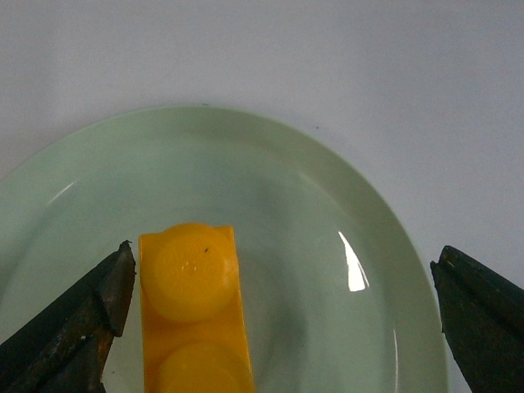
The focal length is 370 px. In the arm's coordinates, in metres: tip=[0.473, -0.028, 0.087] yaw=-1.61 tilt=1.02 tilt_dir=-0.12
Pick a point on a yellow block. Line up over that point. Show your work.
Yellow block: at (192, 312)
Going straight down, the gripper lands at: (259, 302)
Gap right in the image ≈ -0.024 m
Gap up in the image ≈ -0.011 m
Image right, in the arm's axes = (cos(yaw), sin(yaw)) = (cos(-1.61), sin(-1.61)) = (-0.039, -0.999)
Image up, in the arm's axes = (-sin(yaw), cos(yaw)) = (0.999, -0.039)
Move = gap right × image right + gap up × image up = -0.024 × (-0.039, -0.999) + (-0.011) × (0.999, -0.039) = (-0.010, 0.024) m
Goal = tip + move = (0.473, -0.028) + (-0.010, 0.024) = (0.463, -0.004) m
Length of the move = √((-0.010)² + 0.024²) = 0.026 m
Lined up to begin with (within 0.02 m)? 0.026 ≥ 0.02, so no
